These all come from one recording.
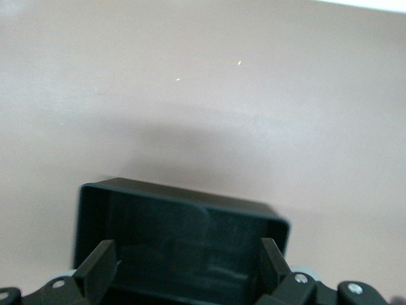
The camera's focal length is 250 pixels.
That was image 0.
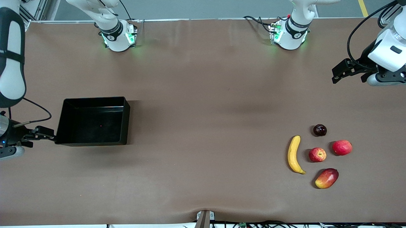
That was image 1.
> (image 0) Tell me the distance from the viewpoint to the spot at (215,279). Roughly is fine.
45 cm
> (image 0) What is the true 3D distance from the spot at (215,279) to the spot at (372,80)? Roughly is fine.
45 cm
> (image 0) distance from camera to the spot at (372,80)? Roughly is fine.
42 cm
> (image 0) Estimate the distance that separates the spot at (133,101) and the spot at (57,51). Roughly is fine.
17 cm
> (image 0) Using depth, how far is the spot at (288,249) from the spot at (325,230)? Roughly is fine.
8 cm
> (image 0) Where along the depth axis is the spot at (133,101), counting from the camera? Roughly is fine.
45 cm
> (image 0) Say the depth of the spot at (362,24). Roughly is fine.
41 cm
